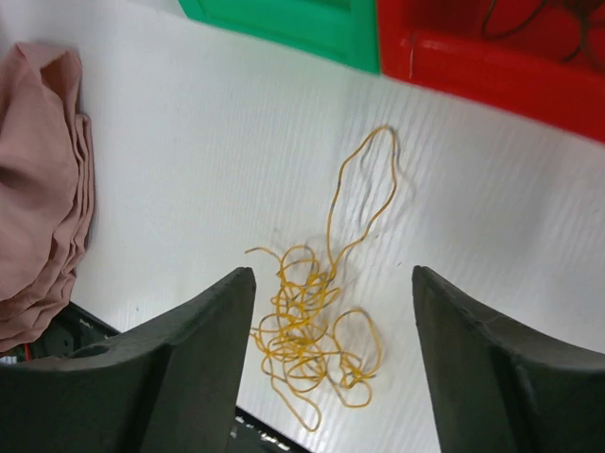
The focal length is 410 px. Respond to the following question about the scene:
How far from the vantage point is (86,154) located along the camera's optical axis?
34.6 centimetres

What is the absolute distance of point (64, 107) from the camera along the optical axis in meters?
0.339

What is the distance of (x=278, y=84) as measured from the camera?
9.87 inches

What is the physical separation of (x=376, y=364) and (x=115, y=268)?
0.787ft

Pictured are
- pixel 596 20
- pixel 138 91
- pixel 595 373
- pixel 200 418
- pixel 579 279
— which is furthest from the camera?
pixel 138 91

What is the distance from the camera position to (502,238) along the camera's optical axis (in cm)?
20.3

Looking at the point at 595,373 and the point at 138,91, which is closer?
the point at 595,373

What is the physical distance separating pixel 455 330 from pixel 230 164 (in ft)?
0.704

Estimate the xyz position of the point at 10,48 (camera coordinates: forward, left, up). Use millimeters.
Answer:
(345, 232, 143)

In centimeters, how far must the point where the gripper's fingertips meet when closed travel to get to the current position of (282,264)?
12.8

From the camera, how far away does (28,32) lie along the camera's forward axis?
0.358 m

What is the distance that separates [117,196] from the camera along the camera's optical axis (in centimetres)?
34.4

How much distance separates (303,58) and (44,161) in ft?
0.862

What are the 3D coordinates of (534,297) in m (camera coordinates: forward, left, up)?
(0.200, -0.119, -0.037)

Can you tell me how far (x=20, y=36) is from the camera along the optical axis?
1.196ft

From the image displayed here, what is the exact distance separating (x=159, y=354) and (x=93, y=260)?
34.2 centimetres

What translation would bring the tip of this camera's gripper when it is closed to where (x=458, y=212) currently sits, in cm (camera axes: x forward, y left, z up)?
(6.2, -7.2, 2.5)

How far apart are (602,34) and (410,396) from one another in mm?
213

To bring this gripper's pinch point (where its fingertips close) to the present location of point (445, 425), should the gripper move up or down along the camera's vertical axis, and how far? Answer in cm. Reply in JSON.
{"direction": "down", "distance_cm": 3.5}

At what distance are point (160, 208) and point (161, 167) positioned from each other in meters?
0.031

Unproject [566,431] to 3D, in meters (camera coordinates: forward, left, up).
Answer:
(0.053, -0.037, -0.029)

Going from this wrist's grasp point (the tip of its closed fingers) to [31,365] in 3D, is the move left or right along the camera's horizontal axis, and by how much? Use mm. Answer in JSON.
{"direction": "left", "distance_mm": 41}

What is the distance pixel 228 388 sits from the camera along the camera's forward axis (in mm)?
116

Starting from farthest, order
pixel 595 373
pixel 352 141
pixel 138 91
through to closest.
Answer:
pixel 138 91 → pixel 352 141 → pixel 595 373

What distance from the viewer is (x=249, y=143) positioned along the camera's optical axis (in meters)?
0.270

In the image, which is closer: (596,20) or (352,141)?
(596,20)
